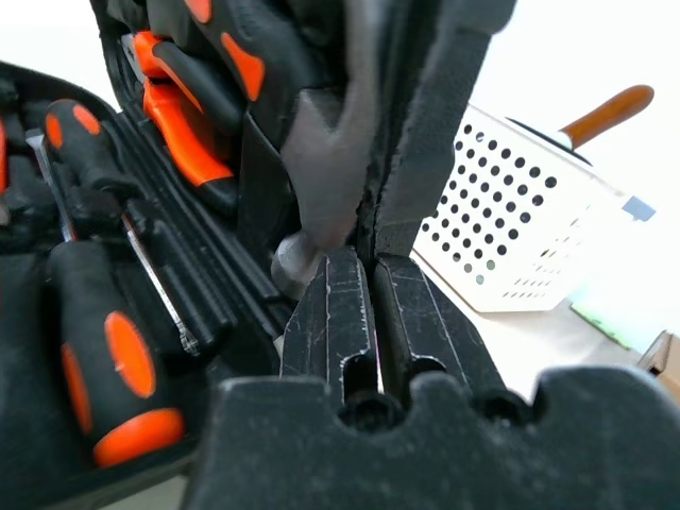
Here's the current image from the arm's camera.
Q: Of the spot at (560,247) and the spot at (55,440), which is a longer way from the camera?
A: That's the spot at (560,247).
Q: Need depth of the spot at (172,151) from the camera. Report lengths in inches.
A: Roughly 7.2 in from the viewpoint.
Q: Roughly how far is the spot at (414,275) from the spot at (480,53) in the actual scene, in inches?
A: Roughly 1.5 in in a straight line.
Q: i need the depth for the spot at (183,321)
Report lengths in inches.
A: It's roughly 4.5 in from the lens.
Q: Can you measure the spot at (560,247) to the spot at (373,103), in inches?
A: About 12.2 in, straight-line.
